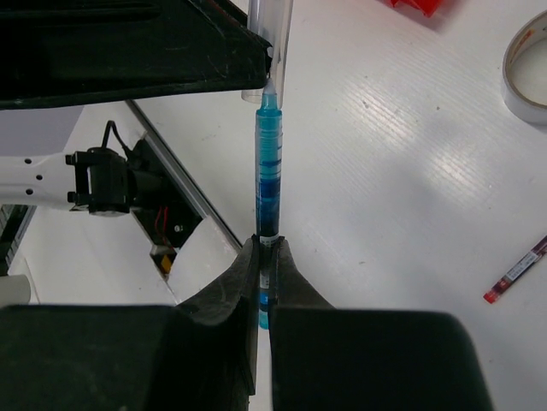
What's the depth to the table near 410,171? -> 349 millimeters
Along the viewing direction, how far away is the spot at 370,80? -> 376 millimeters
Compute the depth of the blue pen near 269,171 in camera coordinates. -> 122 millimeters
